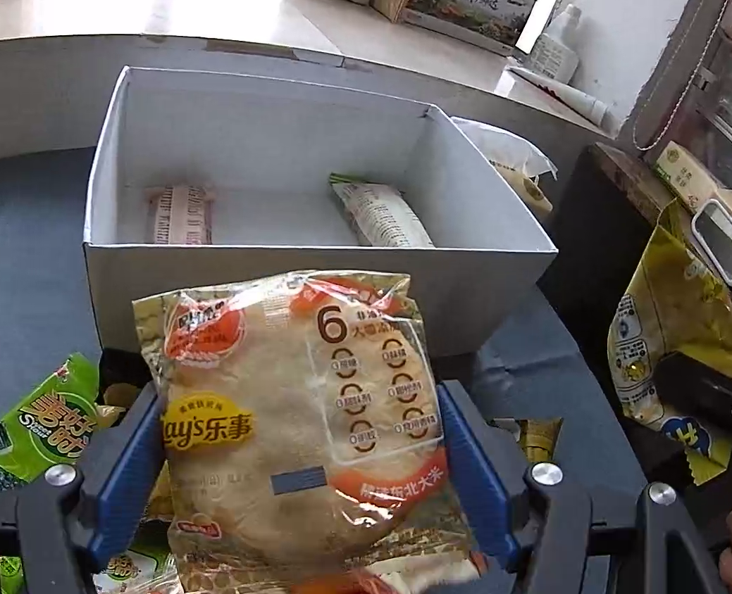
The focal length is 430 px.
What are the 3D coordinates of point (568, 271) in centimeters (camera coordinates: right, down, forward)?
(49.1, -5.5, 96.4)

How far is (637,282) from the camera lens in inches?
5.68

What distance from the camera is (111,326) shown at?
19.0 cm

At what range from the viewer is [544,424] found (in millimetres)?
296

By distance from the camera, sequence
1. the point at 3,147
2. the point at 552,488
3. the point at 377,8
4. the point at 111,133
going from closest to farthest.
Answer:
the point at 552,488 → the point at 111,133 → the point at 3,147 → the point at 377,8

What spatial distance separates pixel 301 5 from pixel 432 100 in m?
0.267

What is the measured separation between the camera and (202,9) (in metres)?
0.387

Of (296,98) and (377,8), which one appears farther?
(377,8)

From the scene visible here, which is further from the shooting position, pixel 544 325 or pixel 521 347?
pixel 544 325

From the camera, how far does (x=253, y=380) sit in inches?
4.07

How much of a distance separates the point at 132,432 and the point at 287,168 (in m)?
0.341

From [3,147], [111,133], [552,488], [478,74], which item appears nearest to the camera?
[552,488]

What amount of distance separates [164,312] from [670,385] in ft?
0.601

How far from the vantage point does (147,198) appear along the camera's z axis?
334mm

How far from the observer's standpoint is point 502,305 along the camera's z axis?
309 millimetres

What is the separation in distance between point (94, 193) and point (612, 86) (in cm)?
82.3

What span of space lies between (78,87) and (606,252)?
1112mm

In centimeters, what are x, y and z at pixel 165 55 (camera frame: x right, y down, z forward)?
(-17.6, -22.0, 31.6)

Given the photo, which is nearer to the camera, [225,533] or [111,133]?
[225,533]

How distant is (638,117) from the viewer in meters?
0.623

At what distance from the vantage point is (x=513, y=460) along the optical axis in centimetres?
8.8

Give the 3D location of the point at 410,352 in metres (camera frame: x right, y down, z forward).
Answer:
(0.012, 0.015, 0.117)

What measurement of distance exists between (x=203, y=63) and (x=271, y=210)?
15.7cm
